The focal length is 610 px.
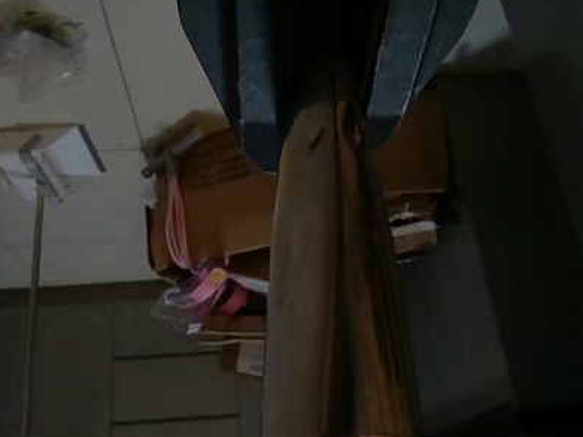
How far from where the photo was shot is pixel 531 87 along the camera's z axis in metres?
1.02

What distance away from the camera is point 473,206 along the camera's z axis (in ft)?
3.45

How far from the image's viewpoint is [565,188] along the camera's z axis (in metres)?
0.97

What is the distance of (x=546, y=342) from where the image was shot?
3.142 feet

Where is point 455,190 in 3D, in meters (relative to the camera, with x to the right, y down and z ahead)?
(0.291, -0.050, 1.093)

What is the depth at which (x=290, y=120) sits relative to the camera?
0.07 m

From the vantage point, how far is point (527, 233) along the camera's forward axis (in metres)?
1.02

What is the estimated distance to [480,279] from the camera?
1009mm

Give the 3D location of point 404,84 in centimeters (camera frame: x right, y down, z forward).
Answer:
(1.5, -1.8, 8.1)

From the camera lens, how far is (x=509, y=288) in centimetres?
100.0

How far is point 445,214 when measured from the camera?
1125 mm

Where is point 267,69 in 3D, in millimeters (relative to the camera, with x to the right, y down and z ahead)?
(-3, -18, 74)
